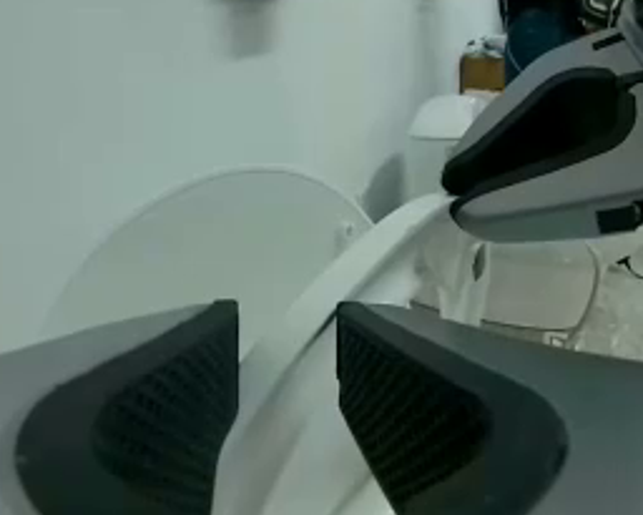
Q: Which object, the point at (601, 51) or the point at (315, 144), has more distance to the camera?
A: The point at (315, 144).
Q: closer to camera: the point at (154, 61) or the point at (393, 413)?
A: It's the point at (393, 413).
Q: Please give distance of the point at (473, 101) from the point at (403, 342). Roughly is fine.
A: ~113 cm
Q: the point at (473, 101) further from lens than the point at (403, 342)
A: yes
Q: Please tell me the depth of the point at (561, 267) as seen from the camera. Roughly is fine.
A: Approximately 106 cm.
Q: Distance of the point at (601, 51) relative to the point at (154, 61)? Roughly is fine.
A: Roughly 51 cm in a straight line.
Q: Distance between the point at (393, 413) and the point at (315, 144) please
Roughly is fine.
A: It's about 83 cm.
